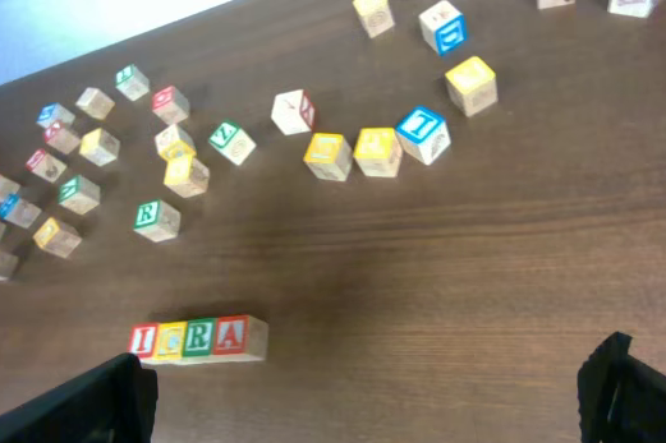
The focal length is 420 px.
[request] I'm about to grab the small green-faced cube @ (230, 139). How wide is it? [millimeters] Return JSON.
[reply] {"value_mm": 41}
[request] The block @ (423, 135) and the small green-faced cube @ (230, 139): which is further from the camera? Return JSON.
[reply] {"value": "small green-faced cube"}
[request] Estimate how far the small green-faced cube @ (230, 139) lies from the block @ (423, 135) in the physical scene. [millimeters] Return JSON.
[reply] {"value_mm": 204}
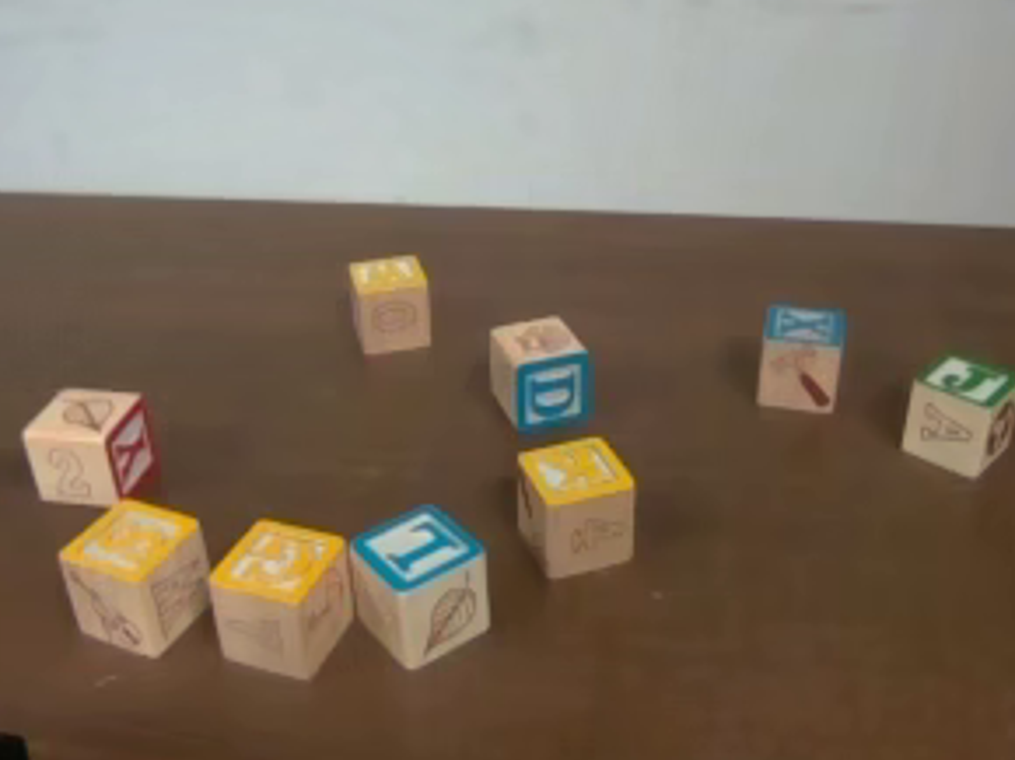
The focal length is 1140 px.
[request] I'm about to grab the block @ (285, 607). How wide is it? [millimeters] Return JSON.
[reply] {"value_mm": 42}
